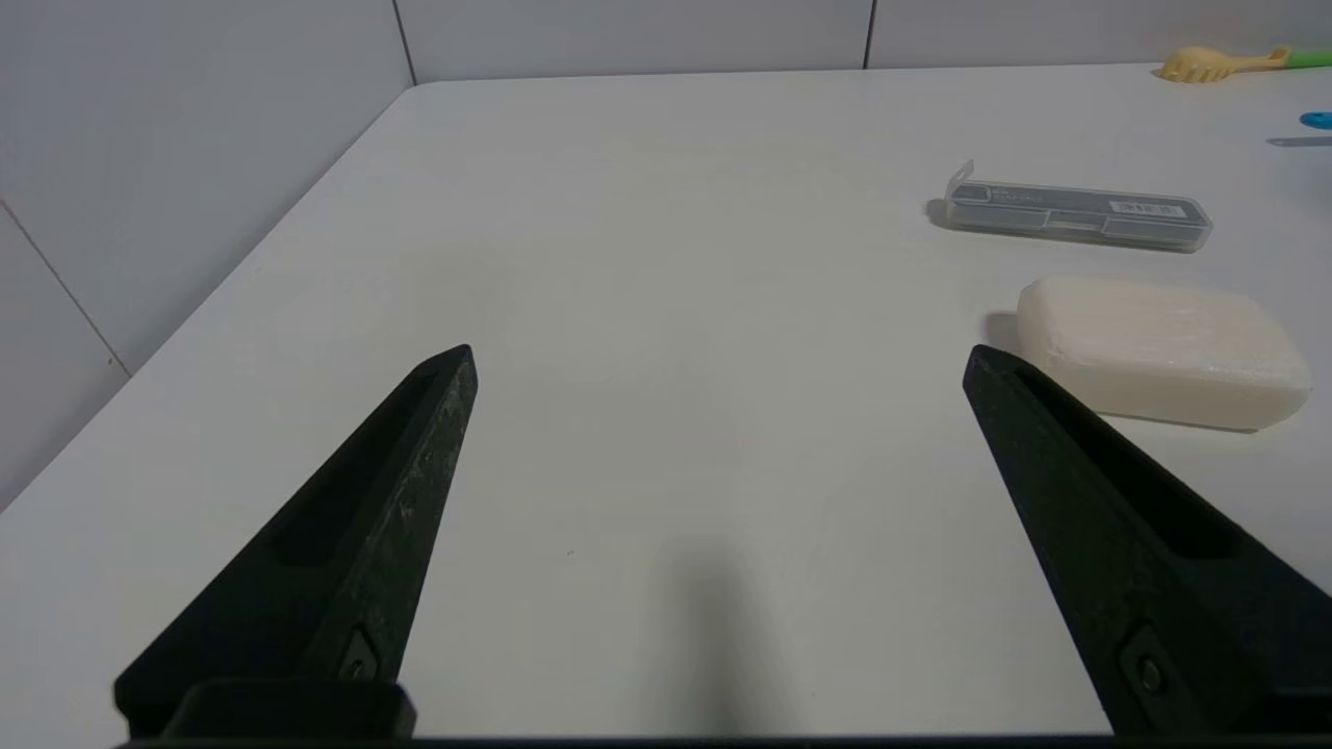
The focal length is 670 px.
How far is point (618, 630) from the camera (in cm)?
22.6
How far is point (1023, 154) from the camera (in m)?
0.480
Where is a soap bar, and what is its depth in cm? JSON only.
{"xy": [1160, 349], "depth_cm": 26.7}
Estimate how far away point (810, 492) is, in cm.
26.5
